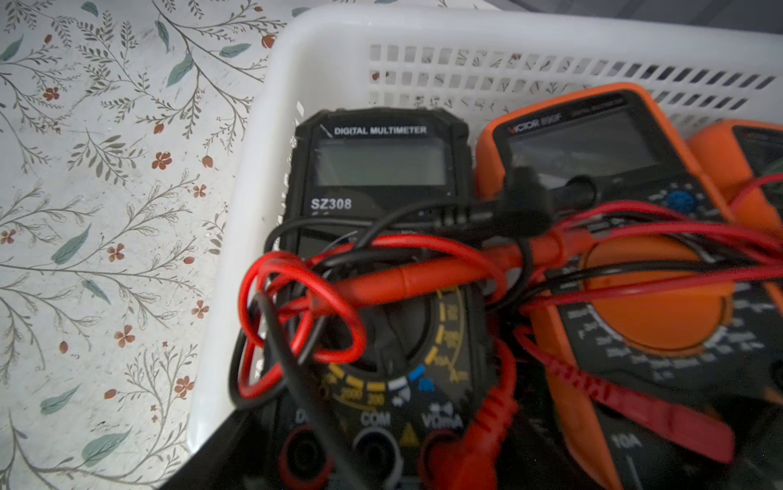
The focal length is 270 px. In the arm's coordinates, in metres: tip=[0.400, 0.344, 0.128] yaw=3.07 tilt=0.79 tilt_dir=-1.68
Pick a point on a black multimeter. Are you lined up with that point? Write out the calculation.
Black multimeter: pixel (382, 170)
Spot straight below the gripper: (382, 398)
Offset right in the picture ≈ -0.001 m
Offset up in the picture ≈ 0.080 m
Picture right, in the arm's axes = (cos(yaw), sin(yaw)) = (cos(3.07), sin(3.07)) = (-0.997, 0.072)
Picture up, in the arm's axes = (-sin(yaw), cos(yaw)) = (-0.072, -0.997)
Move = offset right · picture right + offset up · picture up = -0.001 · (-0.997, 0.072) + 0.080 · (-0.072, -0.997) = (-0.005, -0.080) m
Target = tip + move = (0.400, 0.344) + (-0.005, -0.080) = (0.395, 0.264) m
Distance to move = √((-0.005)² + (-0.080)²) = 0.080 m
Lined up (within 0.02 m)? 0.080 ≥ 0.02, so no
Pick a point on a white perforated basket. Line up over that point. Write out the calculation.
White perforated basket: pixel (253, 170)
Spot straight below the gripper: (382, 398)
Offset right in the picture ≈ -0.063 m
Offset up in the picture ≈ 0.090 m
Picture right, in the arm's axes = (cos(yaw), sin(yaw)) = (cos(3.07), sin(3.07)) = (-0.997, 0.072)
Picture up, in the arm's axes = (-sin(yaw), cos(yaw)) = (-0.072, -0.997)
Move = offset right · picture right + offset up · picture up = -0.063 · (-0.997, 0.072) + 0.090 · (-0.072, -0.997) = (0.056, -0.094) m
Target = tip + move = (0.400, 0.344) + (0.056, -0.094) = (0.456, 0.250) m
Distance to move = √(0.056² + (-0.094)²) = 0.109 m
Lined up to begin with (within 0.02 m)? 0.109 ≥ 0.02, so no
